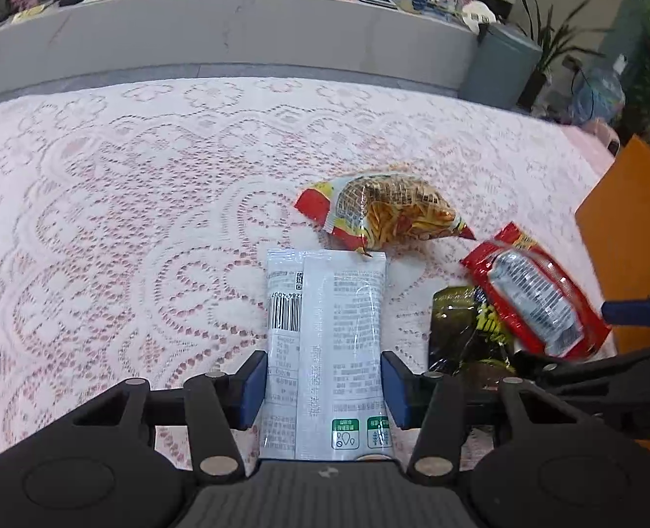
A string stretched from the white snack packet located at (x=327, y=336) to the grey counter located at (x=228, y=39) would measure 133.2 cm.
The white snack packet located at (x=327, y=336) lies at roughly 15.7 cm from the camera.
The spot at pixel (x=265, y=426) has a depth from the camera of 14.0 cm.
